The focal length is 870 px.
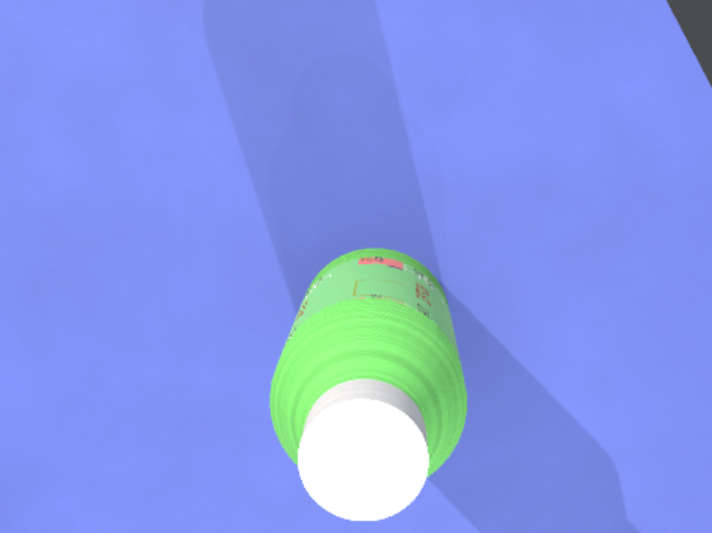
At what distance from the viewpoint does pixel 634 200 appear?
29.6cm

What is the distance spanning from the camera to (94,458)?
1.073ft

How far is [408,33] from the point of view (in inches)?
11.30

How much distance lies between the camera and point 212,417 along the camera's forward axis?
12.64 inches

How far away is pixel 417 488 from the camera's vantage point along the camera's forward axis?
0.20 metres

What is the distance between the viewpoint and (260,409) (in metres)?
0.32

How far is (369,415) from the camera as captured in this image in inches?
7.79

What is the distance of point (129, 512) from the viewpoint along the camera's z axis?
0.33m

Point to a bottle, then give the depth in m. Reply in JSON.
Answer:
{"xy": [369, 384], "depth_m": 0.206}
